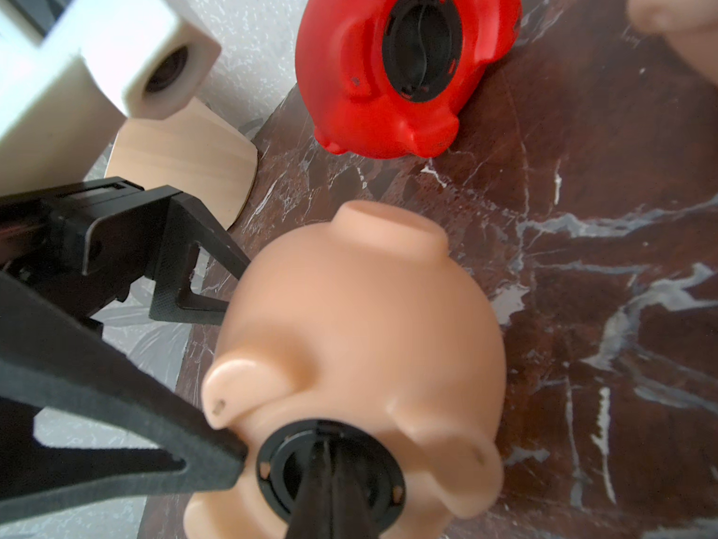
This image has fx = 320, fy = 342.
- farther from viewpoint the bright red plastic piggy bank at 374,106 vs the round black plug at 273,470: the bright red plastic piggy bank
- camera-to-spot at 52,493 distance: 76 millimetres
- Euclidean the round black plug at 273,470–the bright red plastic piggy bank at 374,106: 148 millimetres
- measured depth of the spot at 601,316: 123 millimetres
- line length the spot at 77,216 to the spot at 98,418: 70 millimetres
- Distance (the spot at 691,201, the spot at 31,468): 216 millimetres
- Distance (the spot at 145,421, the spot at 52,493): 35 millimetres
